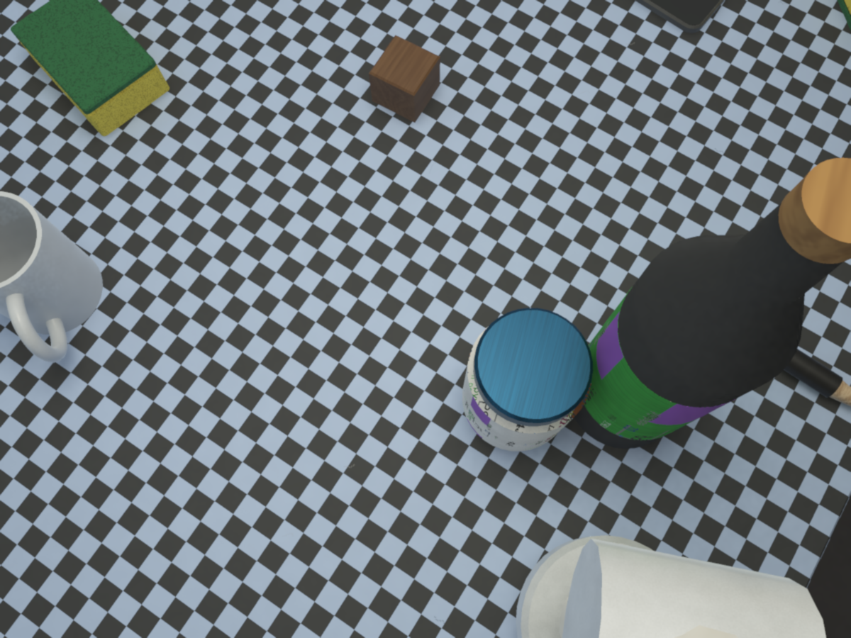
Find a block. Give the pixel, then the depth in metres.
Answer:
(405, 78), 0.562 metres

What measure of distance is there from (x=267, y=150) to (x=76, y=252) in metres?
0.158

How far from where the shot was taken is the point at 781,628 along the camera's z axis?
0.300m

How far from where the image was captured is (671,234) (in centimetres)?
56.6

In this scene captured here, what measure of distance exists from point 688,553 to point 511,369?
188 mm

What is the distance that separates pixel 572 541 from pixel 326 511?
160 mm

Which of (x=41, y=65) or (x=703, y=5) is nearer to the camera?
(x=41, y=65)

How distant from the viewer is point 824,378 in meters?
0.516

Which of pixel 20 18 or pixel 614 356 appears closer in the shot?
pixel 614 356

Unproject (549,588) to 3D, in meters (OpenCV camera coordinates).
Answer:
(0.075, 0.162, 0.460)

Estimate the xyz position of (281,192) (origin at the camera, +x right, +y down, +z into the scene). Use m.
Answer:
(-0.109, -0.095, 0.578)

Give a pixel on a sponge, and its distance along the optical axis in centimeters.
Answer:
(91,60), 56.9 centimeters

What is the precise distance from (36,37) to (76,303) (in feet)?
0.696

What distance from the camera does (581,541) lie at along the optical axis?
471mm

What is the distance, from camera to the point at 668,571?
317mm

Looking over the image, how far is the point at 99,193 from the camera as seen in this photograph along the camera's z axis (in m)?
0.578

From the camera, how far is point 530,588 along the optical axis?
463mm

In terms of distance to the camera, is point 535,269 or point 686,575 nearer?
point 686,575

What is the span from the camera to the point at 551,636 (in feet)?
1.483
